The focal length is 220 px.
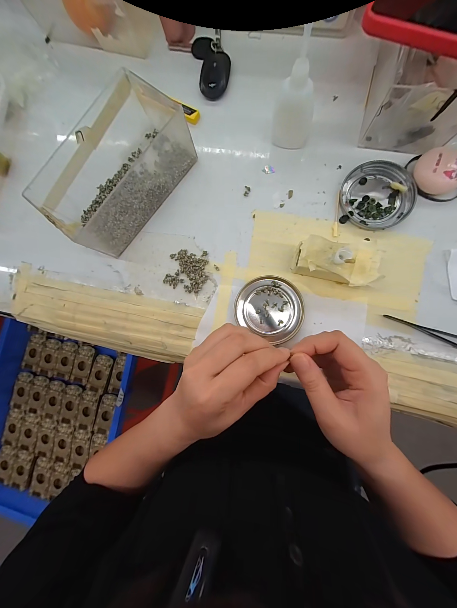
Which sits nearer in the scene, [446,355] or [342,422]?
[342,422]

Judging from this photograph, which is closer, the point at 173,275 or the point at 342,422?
the point at 342,422

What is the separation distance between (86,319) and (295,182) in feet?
1.05

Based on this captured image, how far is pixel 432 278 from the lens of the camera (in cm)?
24.2

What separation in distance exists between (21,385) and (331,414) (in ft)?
2.57

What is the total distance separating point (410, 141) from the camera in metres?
0.25

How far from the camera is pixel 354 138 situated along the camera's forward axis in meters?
0.27

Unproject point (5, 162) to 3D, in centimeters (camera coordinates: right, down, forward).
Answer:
(-32.9, -21.0, 32.1)

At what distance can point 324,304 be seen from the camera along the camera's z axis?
255mm

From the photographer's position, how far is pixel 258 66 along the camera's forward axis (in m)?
0.28

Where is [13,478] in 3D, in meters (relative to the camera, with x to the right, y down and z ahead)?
(-0.569, 0.462, 0.577)

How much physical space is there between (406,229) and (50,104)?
554mm

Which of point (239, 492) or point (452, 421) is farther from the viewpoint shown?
point (452, 421)

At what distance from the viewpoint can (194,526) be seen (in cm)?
15.6

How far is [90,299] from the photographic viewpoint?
289 mm

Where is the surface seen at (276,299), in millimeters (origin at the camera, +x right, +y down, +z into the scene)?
(58, -5, 261)

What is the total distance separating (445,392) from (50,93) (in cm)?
67.5

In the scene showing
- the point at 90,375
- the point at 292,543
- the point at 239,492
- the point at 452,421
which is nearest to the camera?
the point at 292,543

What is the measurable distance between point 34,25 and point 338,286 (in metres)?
0.58

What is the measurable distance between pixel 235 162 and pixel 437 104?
7.91 inches

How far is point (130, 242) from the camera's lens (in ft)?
0.96

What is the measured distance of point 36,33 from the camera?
1.077ft

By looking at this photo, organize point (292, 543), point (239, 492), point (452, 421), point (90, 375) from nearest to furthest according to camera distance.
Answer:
point (292, 543), point (239, 492), point (452, 421), point (90, 375)
